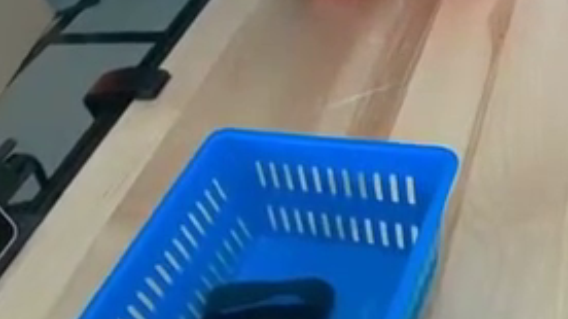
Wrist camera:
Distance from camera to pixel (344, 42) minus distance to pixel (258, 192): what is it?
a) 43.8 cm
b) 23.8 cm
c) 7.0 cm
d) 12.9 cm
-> d
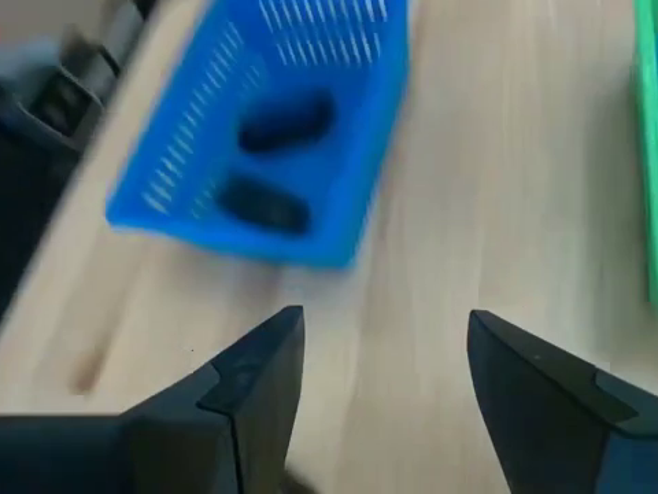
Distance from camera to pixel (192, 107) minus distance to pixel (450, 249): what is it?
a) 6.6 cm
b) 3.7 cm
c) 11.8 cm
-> b
